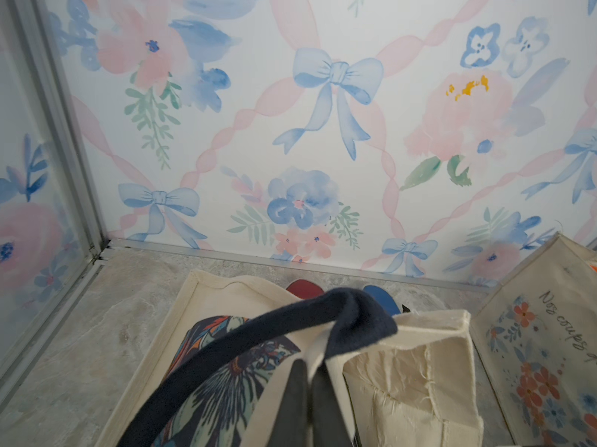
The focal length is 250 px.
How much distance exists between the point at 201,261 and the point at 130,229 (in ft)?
0.524

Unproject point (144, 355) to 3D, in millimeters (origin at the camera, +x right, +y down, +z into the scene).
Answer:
(-223, 179, 370)

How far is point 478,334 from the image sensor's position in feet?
1.718

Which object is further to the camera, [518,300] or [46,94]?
[518,300]

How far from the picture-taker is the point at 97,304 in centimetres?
40.9

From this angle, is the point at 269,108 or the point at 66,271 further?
the point at 66,271

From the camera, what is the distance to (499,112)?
43.9cm

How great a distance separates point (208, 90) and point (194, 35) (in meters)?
0.065

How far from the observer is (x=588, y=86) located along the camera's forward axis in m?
0.421

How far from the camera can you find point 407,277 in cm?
64.6

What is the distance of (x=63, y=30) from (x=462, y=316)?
530mm

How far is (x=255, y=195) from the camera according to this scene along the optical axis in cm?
50.4

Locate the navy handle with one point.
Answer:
[266, 333]

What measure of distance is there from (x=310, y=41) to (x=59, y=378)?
0.542 metres

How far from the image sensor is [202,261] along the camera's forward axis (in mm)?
520

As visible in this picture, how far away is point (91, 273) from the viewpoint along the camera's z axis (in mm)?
462

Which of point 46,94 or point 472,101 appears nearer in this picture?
point 46,94

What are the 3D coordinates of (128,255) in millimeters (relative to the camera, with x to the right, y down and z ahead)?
(-321, 58, 489)
